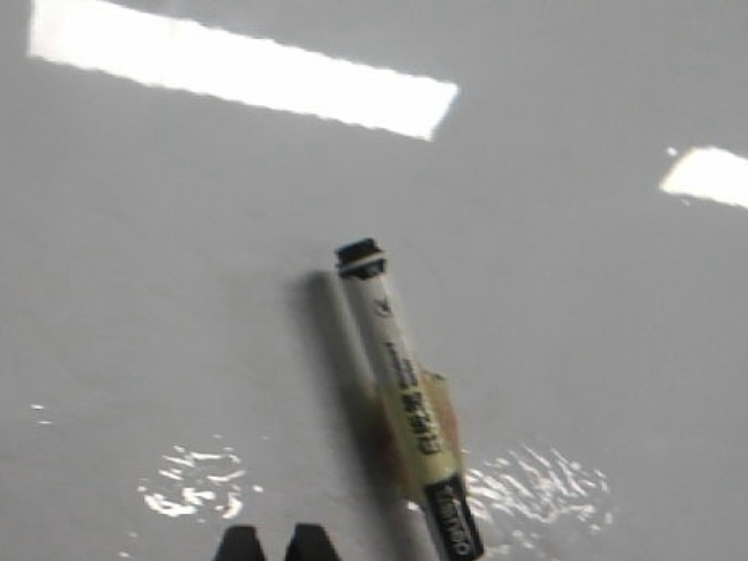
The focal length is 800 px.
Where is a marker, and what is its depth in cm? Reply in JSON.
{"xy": [421, 432], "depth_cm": 24.6}
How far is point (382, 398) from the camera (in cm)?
25.1
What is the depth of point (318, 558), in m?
0.10
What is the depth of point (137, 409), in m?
0.24
